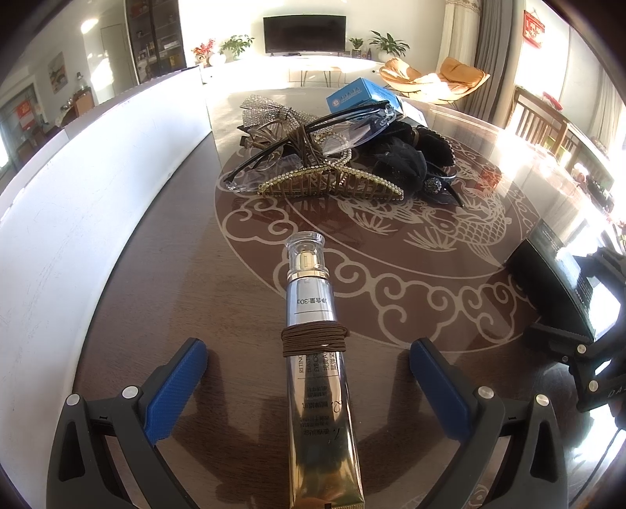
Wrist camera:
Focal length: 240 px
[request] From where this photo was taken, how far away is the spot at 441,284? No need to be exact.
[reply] Roughly 135 mm from the viewpoint.
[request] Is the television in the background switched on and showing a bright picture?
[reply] No, its screen is dark.
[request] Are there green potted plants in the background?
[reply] Yes, near the television.
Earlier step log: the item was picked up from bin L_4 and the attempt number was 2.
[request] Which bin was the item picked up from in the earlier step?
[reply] The item was picked up from bin L_4.
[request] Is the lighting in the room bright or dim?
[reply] Bright, with glare on the right.
